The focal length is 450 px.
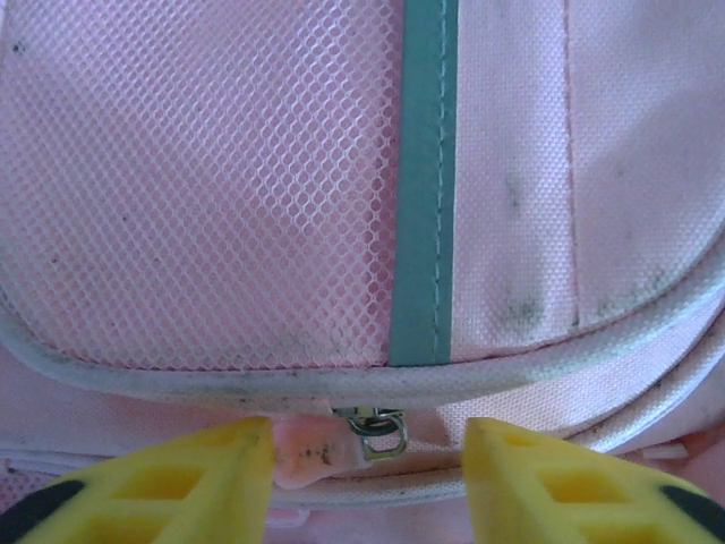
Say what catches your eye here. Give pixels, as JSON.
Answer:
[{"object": "pale rounded piping", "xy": [169, 381]}, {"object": "fine pink mesh pocket", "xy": [193, 181]}]

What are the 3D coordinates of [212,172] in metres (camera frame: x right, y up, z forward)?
(-0.029, 0.019, 0.087)

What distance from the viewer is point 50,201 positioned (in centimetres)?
8.9

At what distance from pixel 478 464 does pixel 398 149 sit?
0.198ft

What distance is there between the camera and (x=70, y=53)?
0.300 feet

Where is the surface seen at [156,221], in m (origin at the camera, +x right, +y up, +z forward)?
(-0.040, 0.010, 0.086)

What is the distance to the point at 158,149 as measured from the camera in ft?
0.29

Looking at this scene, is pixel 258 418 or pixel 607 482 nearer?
pixel 607 482

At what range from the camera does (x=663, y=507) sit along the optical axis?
0.192ft

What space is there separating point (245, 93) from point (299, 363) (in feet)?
0.18

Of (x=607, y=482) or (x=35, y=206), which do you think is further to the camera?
(x=35, y=206)

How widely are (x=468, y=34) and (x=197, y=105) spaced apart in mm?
55

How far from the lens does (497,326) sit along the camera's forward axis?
8.1 cm

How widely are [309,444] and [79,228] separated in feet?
0.21

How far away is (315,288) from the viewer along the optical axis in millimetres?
83

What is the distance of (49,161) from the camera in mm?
90

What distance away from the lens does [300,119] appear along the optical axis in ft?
0.28
